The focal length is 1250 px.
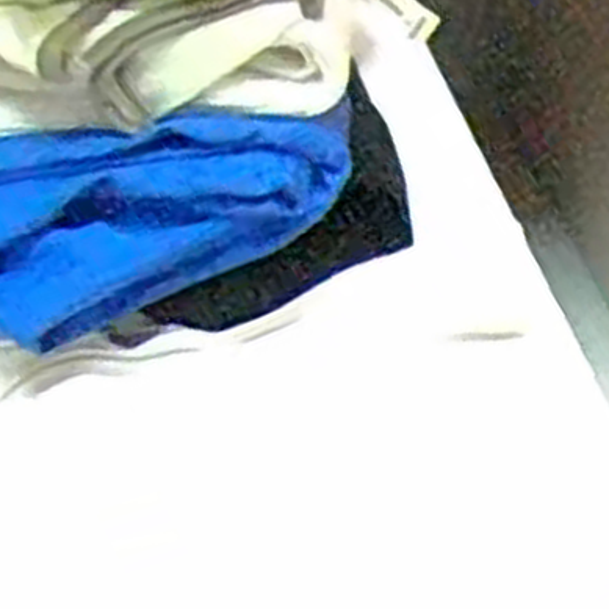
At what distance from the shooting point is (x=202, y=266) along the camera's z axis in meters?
0.519

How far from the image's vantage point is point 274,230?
1.707 ft

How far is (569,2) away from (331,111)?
0.393 metres

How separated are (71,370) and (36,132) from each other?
97 millimetres

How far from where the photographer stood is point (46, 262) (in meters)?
0.501

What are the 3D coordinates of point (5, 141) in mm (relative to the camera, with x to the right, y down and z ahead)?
(-118, -64, 523)

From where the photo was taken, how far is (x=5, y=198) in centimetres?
50.3

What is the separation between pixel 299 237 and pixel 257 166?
39 mm

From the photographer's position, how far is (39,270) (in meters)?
0.500

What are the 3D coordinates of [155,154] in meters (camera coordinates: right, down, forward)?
(-0.057, -0.058, 0.504)

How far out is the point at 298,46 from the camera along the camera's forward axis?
19.85 inches

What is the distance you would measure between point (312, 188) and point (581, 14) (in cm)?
41.7

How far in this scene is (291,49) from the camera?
0.504 meters

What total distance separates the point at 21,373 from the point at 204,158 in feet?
0.394

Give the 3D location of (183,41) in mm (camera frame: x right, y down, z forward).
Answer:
(-45, -99, 493)

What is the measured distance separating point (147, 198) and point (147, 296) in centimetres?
4.1

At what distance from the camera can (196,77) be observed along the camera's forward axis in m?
0.502

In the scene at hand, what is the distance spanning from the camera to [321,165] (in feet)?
1.680
